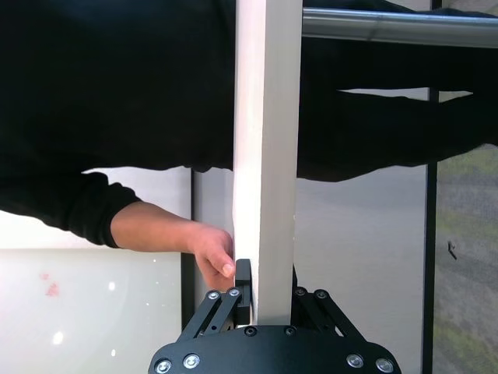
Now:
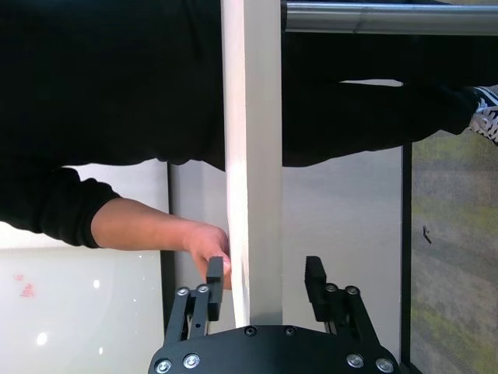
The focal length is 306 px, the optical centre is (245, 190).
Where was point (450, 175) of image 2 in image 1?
[479, 190]
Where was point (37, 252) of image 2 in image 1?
[63, 253]
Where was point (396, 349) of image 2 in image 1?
[416, 367]
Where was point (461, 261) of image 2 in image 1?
[490, 279]
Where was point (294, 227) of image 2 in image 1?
[314, 237]
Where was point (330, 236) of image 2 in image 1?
[351, 248]
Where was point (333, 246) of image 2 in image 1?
[353, 258]
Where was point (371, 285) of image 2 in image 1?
[392, 300]
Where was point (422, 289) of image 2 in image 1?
[446, 306]
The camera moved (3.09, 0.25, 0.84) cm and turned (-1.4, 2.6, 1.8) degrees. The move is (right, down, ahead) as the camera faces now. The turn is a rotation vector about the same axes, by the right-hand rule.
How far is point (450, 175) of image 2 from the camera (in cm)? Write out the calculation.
Match in image 1: (479, 190)
Lens distortion: small
Corrected for the turn = (479, 190) rotated by (1.4, -2.6, -1.8) degrees = (458, 176)
Disparity in x = 458 - 450 = 8 px, too small to triangulate
Depth by eye ~ 105.9 cm
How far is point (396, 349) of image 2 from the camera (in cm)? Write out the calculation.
Match in image 1: (416, 367)
Lens distortion: small
Corrected for the turn = (416, 367) rotated by (1.4, -2.6, -1.8) degrees = (401, 348)
Disparity in x = 401 - 396 = 5 px, too small to triangulate
Depth by eye ~ 134.1 cm
